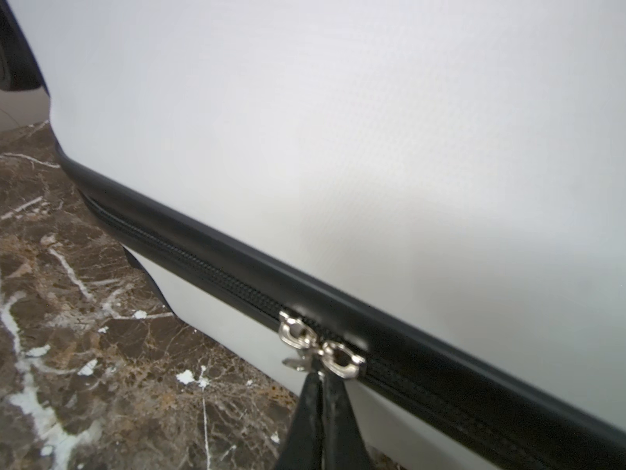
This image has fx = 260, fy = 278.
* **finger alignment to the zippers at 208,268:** left by 0.041 metres, up by 0.036 metres
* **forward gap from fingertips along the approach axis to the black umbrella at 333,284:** not found
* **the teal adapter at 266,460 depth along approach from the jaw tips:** not in frame
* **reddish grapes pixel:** not in this picture
